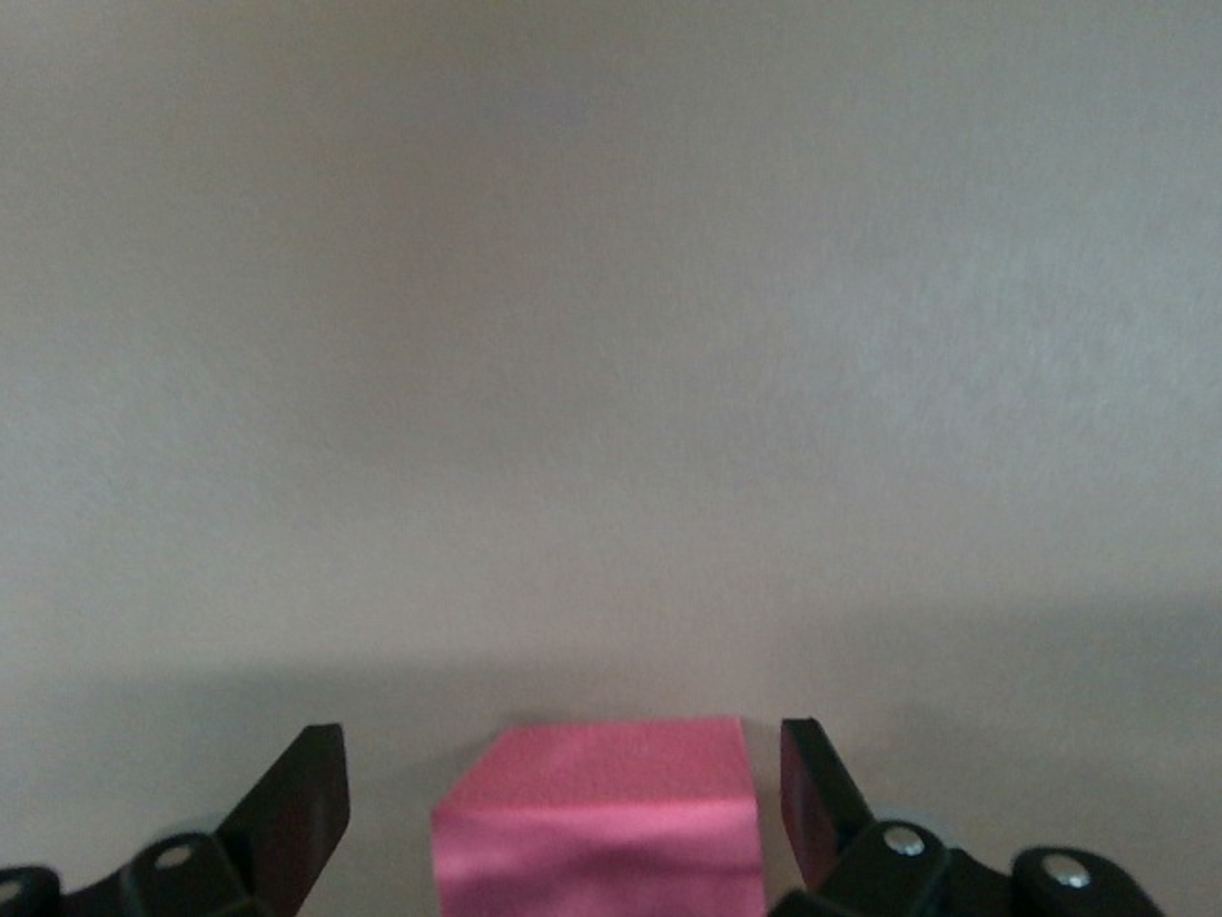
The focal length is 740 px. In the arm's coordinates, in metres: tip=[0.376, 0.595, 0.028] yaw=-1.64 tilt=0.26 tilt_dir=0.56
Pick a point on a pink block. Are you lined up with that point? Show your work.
Pink block: at (579, 820)
Where the gripper would land: (592, 698)
Offset right in the image ≈ 0.009 m
Offset up in the image ≈ -0.008 m
Image right, in the arm's axes = (cos(yaw), sin(yaw)) = (cos(-1.64), sin(-1.64)) = (-0.069, -0.998)
Image up, in the arm's axes = (-sin(yaw), cos(yaw)) = (0.998, -0.069)
Move = offset right × image right + offset up × image up = 0.009 × (-0.069, -0.998) + (-0.008) × (0.998, -0.069) = (-0.009, -0.008) m
New position = tip + move = (0.376, 0.595) + (-0.009, -0.008) = (0.367, 0.587) m
Distance to move = √((-0.009)² + (-0.008)²) = 0.012 m
Lined up (within 0.02 m)? 0.012 < 0.02, so yes
